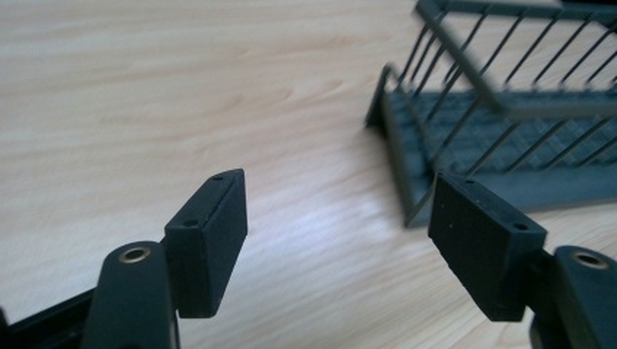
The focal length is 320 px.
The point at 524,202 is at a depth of 20.7 cm.
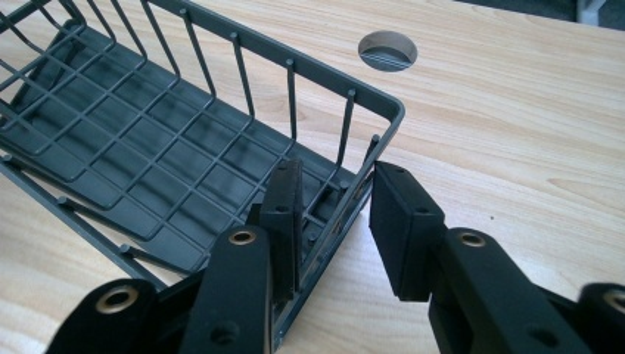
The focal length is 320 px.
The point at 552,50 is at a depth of 26.9 cm.
